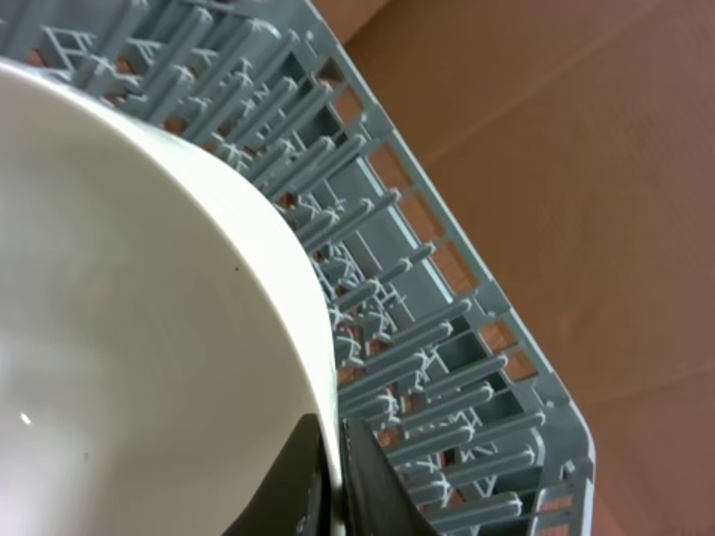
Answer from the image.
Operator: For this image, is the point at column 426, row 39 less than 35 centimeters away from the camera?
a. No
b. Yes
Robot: a
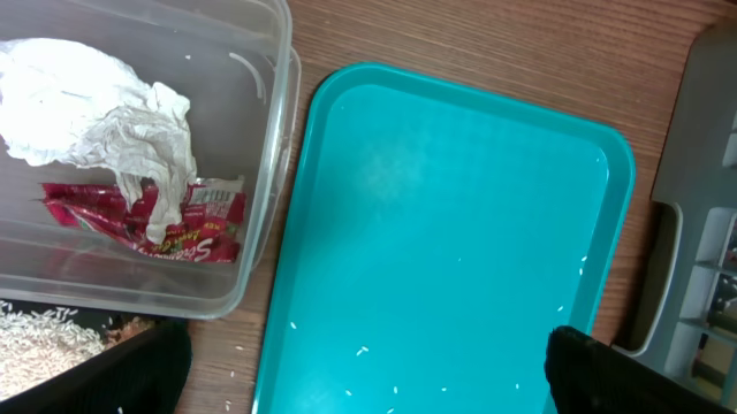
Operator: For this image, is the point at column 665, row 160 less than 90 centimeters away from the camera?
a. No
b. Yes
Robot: b
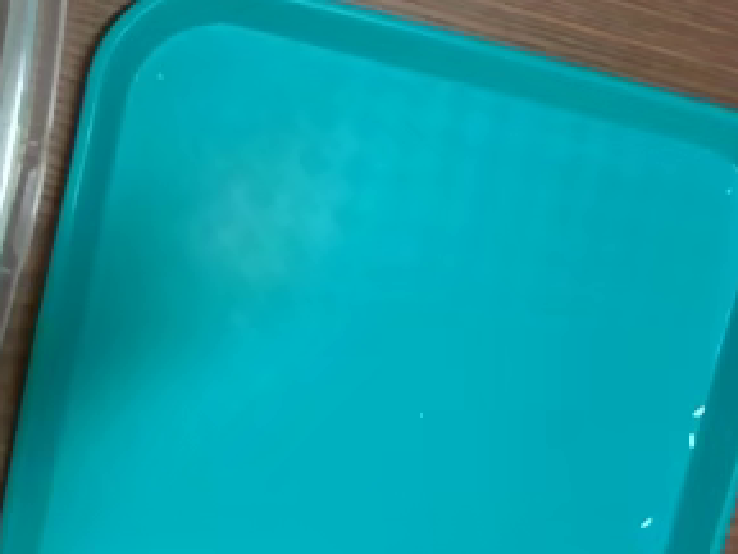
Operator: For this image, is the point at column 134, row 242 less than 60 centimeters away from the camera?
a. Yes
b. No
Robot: a
